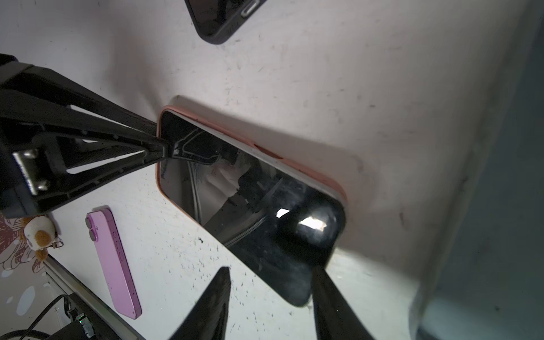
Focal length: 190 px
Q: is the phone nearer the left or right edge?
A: Left.
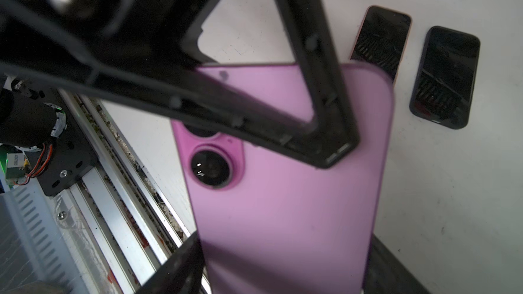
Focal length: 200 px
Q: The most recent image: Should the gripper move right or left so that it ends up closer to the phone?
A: Right.
